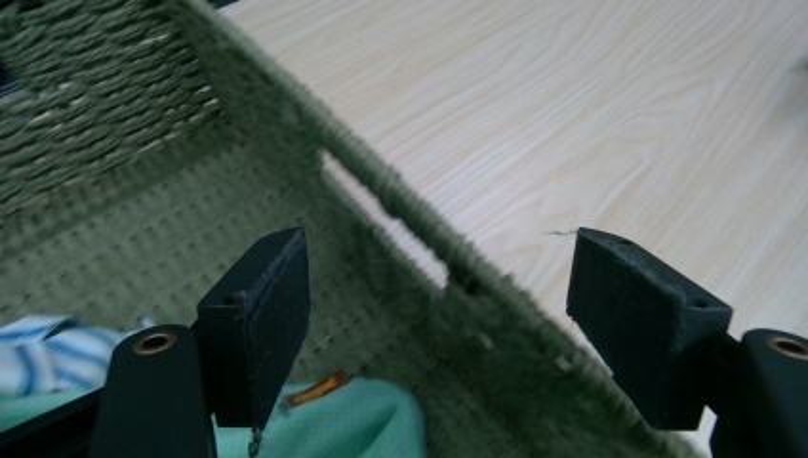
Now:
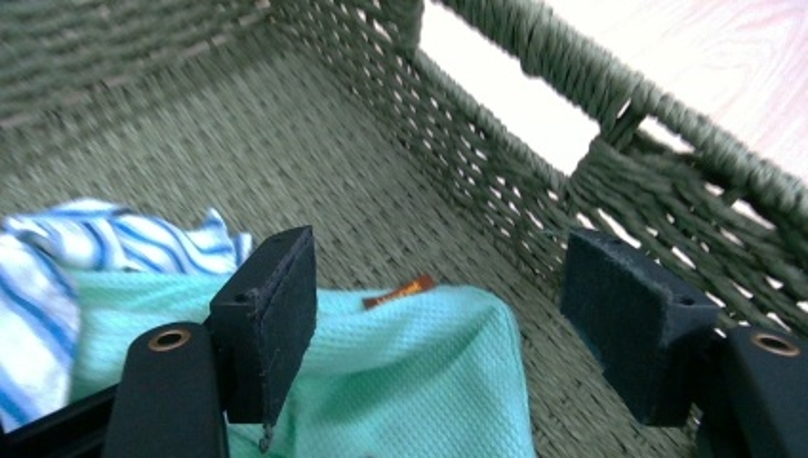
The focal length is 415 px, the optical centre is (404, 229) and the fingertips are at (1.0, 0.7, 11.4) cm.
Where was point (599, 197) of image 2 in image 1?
[463, 318]
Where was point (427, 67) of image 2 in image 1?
[331, 186]
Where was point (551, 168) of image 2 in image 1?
[431, 284]
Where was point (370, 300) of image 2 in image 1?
[294, 396]
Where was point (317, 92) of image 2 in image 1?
[259, 184]
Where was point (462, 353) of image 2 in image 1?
[370, 448]
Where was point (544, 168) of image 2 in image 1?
[425, 284]
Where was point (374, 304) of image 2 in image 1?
[296, 401]
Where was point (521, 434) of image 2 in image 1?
out of view
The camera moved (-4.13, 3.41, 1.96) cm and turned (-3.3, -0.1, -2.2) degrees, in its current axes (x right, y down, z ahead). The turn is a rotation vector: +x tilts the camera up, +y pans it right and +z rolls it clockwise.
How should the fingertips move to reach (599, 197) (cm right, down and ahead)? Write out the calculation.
Same point in image 1: (463, 318)
Lens distortion: small
Corrected for the turn = (463, 318) rotated by (3.3, 0.1, 2.2) degrees = (460, 295)
Shift in x = 460 - 599 = -139 px
Pixels from centre = 460 - 404 = 56 px
Depth = (focal length * move right - pixels from centre * move ahead) / shift = (415 * (-4.13) - 56 * 1.96) / (-139) = (-1713.95 - 109.76) / (-139) = -1823.71 / (-139) = 13.1 cm
Right of the camera = (x - centre x) * depth / focal length = (599 - 404) * 13.1 / 415 = 6.2 cm
Down from the camera = (y - centre y) * depth / focal length = (197 - 229) * 13.1 / 415 = -1.0 cm
Offset = (right, down, depth) - fingertips = (6.2, -1.0, 13.1) - (1.0, 0.7, 11.4) = (5.2, -1.7, 1.7) cm
Would closing now pinch that exact spot? no
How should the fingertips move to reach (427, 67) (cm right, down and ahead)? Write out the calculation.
Same point in image 1: (331, 186)
Lens distortion: small
Corrected for the turn = (331, 186) rotated by (3.3, 0.1, 2.2) degrees = (333, 159)
Shift in x = 333 - 427 = -94 px
Pixels from centre = 333 - 404 = -71 px
Depth = (focal length * move right - pixels from centre * move ahead) / shift = (415 * (-4.13) - (-71) * 1.96) / (-94) = (-1713.95 - (-139.16)) / (-94) = -1574.79 / (-94) = 16.8 cm
Right of the camera = (x - centre x) * depth / focal length = (427 - 404) * 16.8 / 415 = 0.9 cm
Down from the camera = (y - centre y) * depth / focal length = (67 - 229) * 16.8 / 415 = -6.6 cm
Offset = (right, down, depth) - fingertips = (0.9, -6.6, 16.8) - (1.0, 0.7, 11.4) = (-0.1, -7.3, 5.4) cm
Would closing now pinch that exact spot? no
